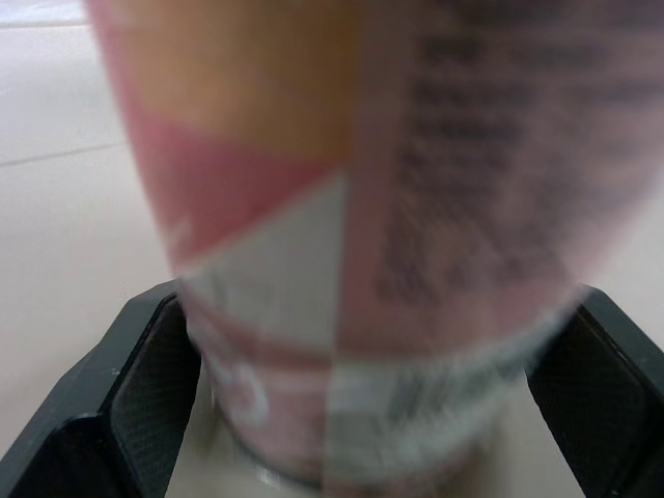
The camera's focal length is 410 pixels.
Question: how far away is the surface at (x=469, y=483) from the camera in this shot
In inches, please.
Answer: ~2.8 inches.

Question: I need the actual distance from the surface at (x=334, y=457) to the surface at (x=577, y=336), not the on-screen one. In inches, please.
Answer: ~1.8 inches.

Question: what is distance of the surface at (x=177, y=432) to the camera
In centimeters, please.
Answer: ~7.2 centimeters.

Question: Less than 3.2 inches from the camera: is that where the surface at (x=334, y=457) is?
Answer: Yes.

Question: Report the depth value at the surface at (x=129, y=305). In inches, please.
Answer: ~2.9 inches.

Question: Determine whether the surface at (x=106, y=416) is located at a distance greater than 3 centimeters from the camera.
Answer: Yes.

